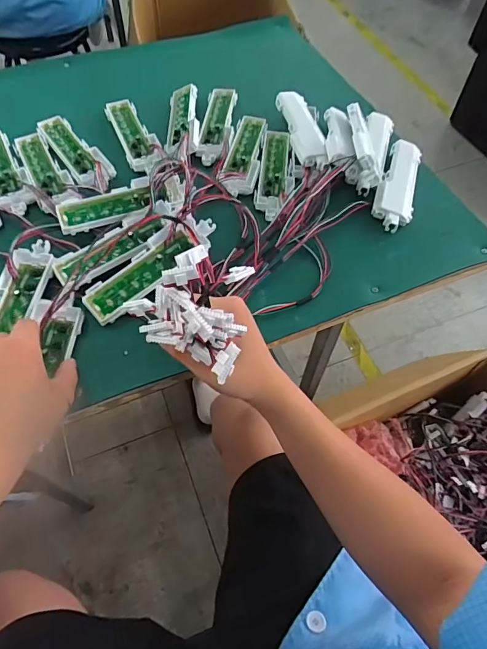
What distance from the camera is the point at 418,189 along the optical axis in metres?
0.538

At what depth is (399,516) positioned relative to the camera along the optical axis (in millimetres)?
371

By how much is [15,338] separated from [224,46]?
58.9cm

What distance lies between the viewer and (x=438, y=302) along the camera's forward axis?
126.9 cm

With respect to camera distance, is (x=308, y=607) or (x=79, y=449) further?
(x=79, y=449)

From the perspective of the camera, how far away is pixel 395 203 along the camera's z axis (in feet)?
1.684

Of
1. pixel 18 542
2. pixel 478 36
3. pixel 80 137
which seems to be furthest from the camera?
pixel 478 36

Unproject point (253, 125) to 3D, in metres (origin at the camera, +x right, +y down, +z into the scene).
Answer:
(0.013, -0.273, 0.590)

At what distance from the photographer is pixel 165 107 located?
2.022 ft

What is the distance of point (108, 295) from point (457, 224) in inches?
16.34

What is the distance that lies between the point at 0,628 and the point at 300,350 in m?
0.748

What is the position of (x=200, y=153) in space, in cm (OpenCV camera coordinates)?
(-5.7, -22.3, 56.3)

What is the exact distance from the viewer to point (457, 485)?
2.765ft

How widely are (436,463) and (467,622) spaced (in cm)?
62.5

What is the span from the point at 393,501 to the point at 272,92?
1.845 ft

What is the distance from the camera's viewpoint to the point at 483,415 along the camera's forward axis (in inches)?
35.42

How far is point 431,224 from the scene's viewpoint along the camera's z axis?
52.0 centimetres

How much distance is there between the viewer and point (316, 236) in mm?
491

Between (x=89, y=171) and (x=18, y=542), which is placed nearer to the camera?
(x=89, y=171)

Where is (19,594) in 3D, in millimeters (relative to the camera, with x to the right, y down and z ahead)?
(-285, 345, 550)

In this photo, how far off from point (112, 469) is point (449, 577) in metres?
0.835

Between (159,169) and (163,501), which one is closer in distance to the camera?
(159,169)

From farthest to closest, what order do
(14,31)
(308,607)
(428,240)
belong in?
(14,31)
(428,240)
(308,607)
